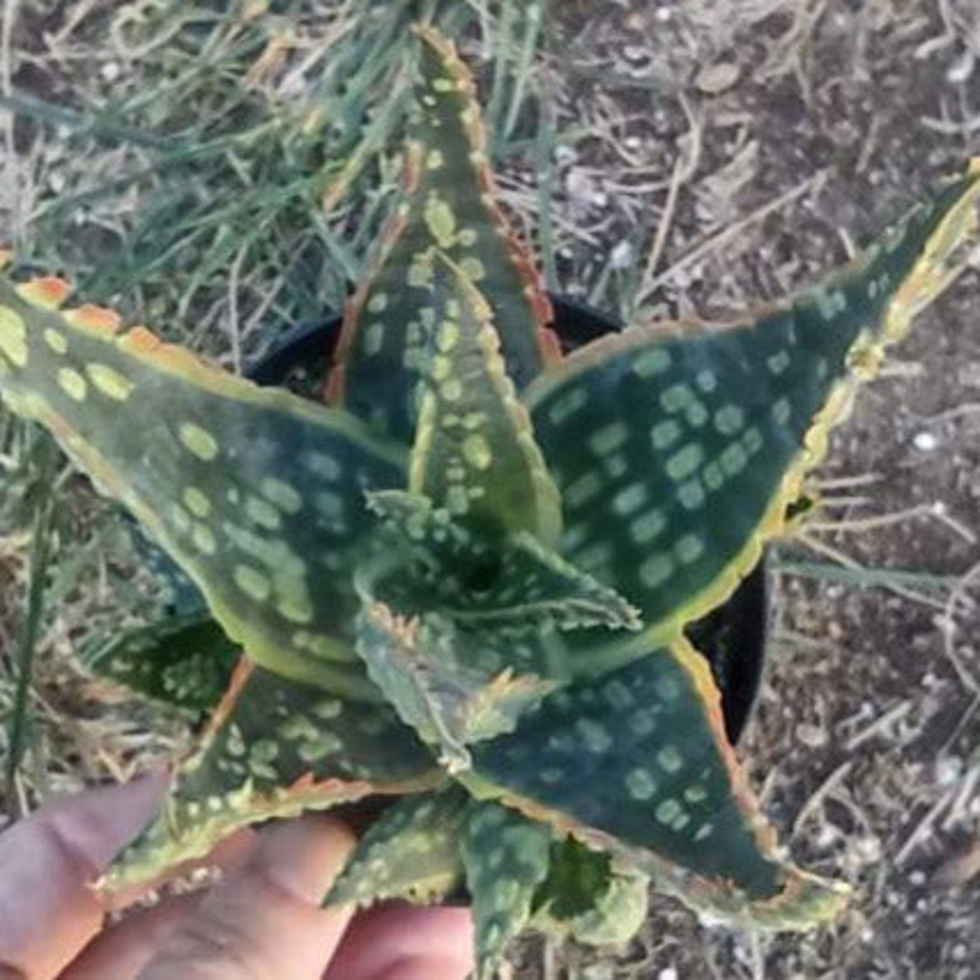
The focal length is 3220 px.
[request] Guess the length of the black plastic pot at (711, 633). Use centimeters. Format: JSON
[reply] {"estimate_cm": 10.1}
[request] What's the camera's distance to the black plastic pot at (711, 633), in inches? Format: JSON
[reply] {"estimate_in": 23.5}
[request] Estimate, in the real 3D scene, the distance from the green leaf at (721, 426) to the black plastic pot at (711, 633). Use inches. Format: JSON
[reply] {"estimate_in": 4.8}
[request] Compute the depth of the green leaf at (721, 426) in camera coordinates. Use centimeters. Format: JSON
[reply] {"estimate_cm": 48.1}
